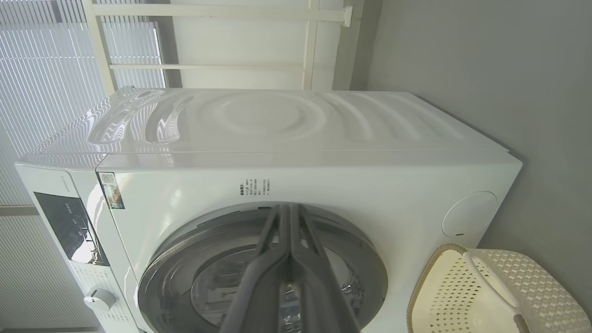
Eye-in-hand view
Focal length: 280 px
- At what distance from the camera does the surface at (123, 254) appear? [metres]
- 0.495 metres
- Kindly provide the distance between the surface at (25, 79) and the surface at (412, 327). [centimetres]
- 191.5 centimetres
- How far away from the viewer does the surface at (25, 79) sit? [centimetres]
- 130.1 centimetres
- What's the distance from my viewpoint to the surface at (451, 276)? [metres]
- 0.586 metres
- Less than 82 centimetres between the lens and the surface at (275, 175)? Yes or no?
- Yes
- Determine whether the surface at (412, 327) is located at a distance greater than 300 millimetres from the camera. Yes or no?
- Yes
